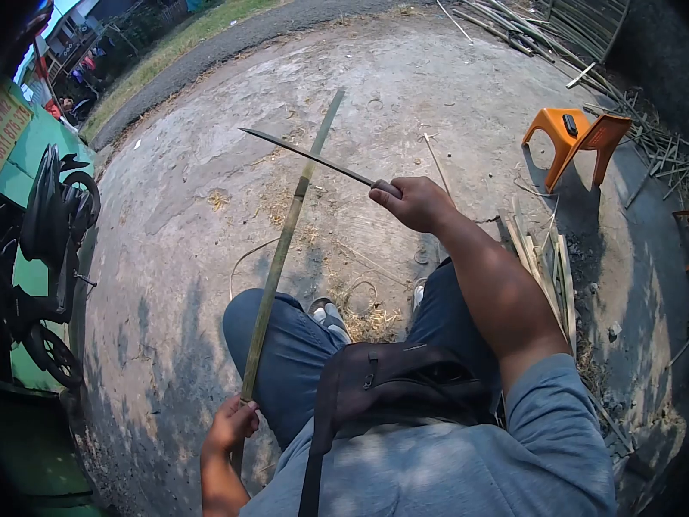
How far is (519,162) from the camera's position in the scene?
85.3cm

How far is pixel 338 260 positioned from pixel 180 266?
2.208ft

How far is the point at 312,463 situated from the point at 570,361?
308 millimetres

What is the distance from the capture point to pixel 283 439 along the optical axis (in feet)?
1.39

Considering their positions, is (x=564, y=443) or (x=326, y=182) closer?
(x=564, y=443)

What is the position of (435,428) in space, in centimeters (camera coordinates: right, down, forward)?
(11.2, 21.5, 27.0)

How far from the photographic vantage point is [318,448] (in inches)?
8.23

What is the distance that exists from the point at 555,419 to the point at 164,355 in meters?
1.20

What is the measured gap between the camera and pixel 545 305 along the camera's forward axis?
0.861ft

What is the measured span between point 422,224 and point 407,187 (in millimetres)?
63

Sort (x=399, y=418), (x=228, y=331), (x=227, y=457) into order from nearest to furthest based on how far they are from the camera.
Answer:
(x=399, y=418) < (x=227, y=457) < (x=228, y=331)

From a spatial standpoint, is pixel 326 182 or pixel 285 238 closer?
pixel 285 238

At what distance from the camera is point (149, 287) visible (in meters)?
0.95

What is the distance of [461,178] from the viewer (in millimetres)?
882

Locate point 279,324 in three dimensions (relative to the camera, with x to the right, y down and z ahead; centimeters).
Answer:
(-11.3, 11.3, 43.9)

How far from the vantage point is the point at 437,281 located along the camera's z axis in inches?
17.00

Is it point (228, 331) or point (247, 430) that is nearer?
point (247, 430)

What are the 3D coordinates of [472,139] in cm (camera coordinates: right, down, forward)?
(52.6, -50.3, 93.5)

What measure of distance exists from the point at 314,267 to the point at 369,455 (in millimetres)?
673

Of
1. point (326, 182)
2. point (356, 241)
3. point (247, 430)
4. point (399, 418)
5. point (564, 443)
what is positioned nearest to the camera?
point (564, 443)

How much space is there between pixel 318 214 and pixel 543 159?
3.206 ft

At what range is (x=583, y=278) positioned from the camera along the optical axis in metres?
0.69

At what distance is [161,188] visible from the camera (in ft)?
3.81
